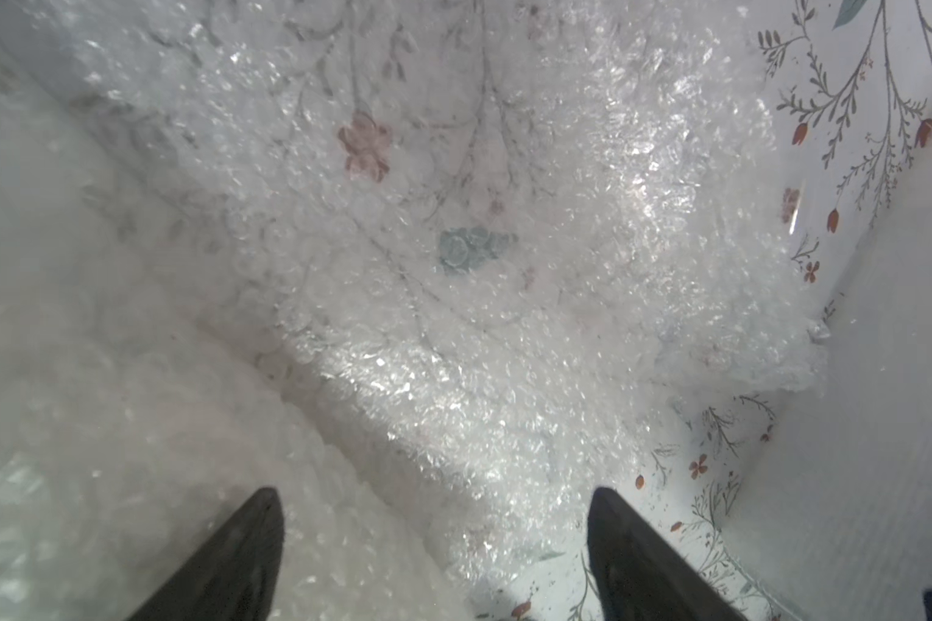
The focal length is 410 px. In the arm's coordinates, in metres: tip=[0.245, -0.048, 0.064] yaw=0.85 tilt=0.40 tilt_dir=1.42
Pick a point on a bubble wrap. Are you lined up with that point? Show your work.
Bubble wrap: at (454, 109)
Spot straight below the gripper: (387, 386)
Gap right in the image ≈ 0.026 m
Gap up in the image ≈ 0.088 m
Image right, in the arm's axes = (cos(yaw), sin(yaw)) = (cos(0.85), sin(0.85)) = (0.660, 0.751)
Image up, in the arm's axes = (-sin(yaw), cos(yaw)) = (-0.751, 0.660)
Move = gap right × image right + gap up × image up = 0.026 × (0.660, 0.751) + 0.088 × (-0.751, 0.660) = (-0.049, 0.078) m
New position = tip + move = (0.245, -0.048) + (-0.049, 0.078) = (0.196, 0.030) m
Length of the move = √((-0.049)² + 0.078²) = 0.092 m
Lined up (within 0.02 m)? 0.092 ≥ 0.02, so no
